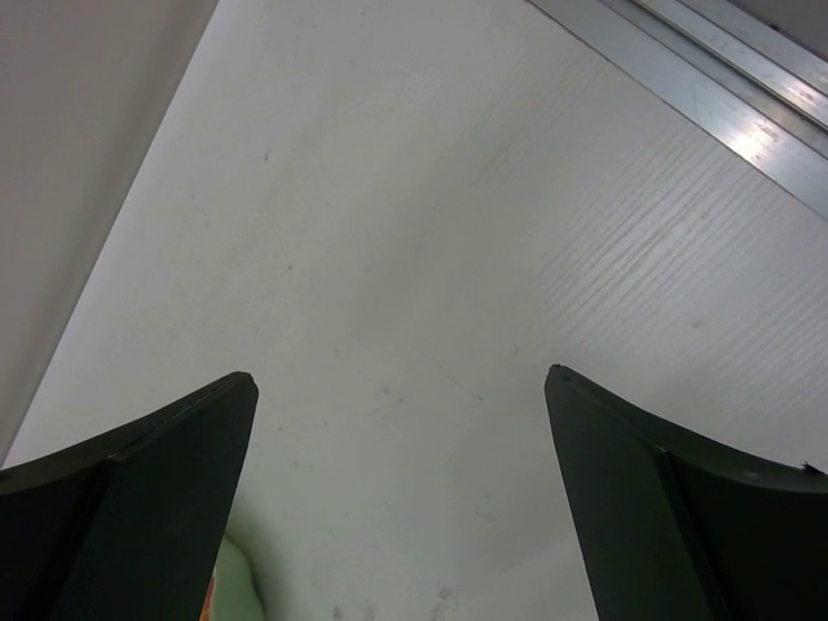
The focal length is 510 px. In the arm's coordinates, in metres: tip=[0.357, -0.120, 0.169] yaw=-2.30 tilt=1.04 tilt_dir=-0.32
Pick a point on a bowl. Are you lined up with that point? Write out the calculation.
Bowl: at (237, 586)
Going straight down, the gripper lands at: (565, 357)
Offset right in the picture ~ -0.233 m
Offset up in the picture ~ -0.168 m
Picture right, in the arm's axes = (cos(yaw), sin(yaw)) = (cos(-2.30), sin(-2.30)) = (-0.666, -0.746)
Picture up, in the arm's axes = (-sin(yaw), cos(yaw)) = (0.746, -0.666)
Move = offset right * picture right + offset up * picture up = -0.233 * (-0.666, -0.746) + (-0.168) * (0.746, -0.666) = (0.030, 0.286) m
Target = tip + move = (0.357, -0.120) + (0.030, 0.286) = (0.387, 0.166) m
Distance to move = sqrt(0.030**2 + 0.286**2) = 0.288 m
Lined up (within 0.02 m)? 0.288 >= 0.02, so no
